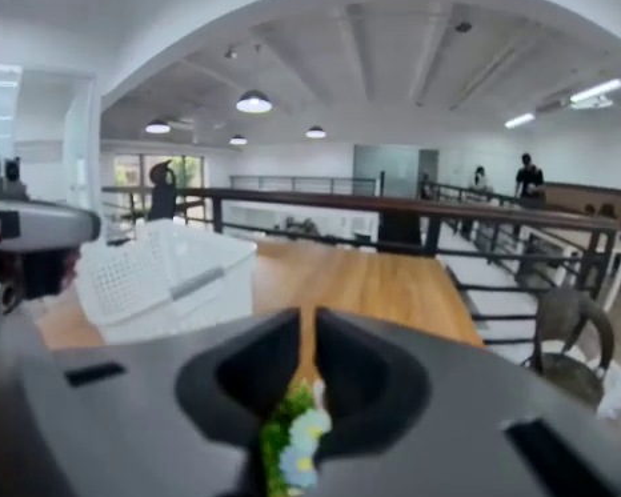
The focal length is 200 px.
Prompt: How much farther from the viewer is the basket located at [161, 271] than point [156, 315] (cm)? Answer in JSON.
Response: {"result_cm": 27.6}

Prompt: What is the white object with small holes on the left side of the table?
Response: It looks like a white plastic basket.

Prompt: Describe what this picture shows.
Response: A gripper's view of a wooden table with a white plastic item on it, beside a dark railing overlooking a bright, open indoor space with hanging lamps and a few people in the background.

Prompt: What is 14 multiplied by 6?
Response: 14 multiplied by 6 is 84.

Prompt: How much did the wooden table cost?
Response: The photo doesn't show what the table cost, so I can't tell.

